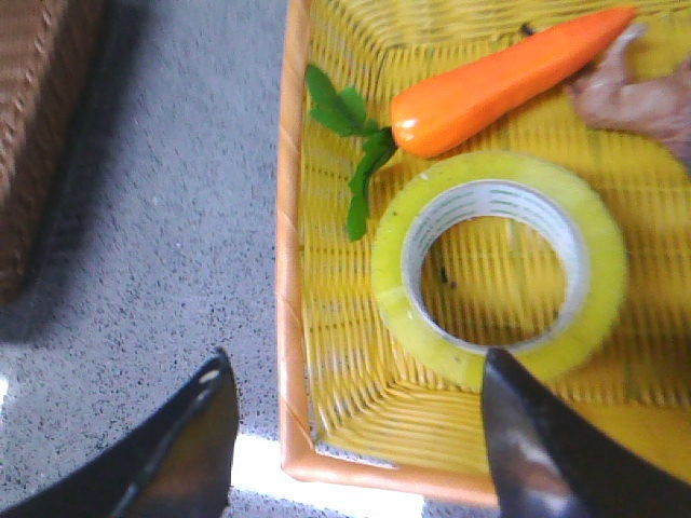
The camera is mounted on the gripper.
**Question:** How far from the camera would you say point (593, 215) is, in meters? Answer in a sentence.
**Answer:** The estimated depth of point (593, 215) from the camera is 0.238m.

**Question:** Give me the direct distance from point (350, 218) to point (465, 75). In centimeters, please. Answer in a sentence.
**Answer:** The Euclidean distance from point (350, 218) to point (465, 75) measures 10.0cm.

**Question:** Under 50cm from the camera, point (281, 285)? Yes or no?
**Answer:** Yes

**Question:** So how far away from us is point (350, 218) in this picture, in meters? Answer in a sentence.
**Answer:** Point (350, 218) appears at a camera distance of 0.286m.

